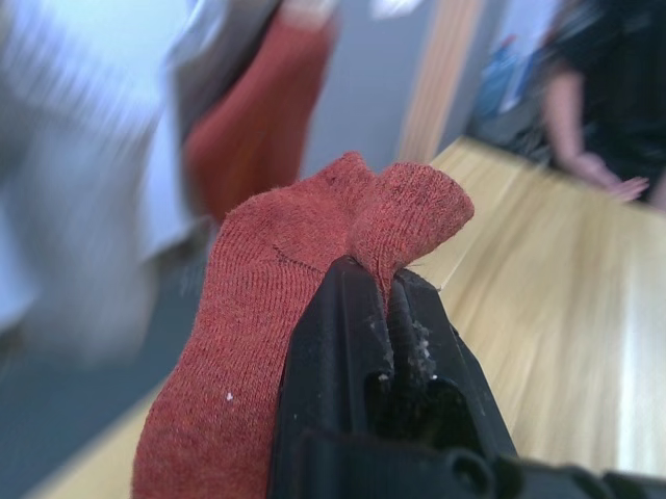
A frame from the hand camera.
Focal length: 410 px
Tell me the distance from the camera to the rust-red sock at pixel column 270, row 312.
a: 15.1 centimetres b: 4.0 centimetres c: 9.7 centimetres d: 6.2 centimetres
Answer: c
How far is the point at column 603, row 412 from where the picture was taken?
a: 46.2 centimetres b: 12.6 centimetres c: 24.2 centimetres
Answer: c
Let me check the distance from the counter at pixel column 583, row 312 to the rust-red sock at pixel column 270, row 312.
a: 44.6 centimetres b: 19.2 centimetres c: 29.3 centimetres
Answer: c
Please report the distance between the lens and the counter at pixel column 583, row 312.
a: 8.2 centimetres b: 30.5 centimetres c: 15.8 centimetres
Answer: b
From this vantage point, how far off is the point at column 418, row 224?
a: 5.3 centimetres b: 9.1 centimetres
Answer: b
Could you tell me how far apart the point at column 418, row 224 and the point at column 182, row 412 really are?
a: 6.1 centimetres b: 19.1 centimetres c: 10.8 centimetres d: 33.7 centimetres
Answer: a
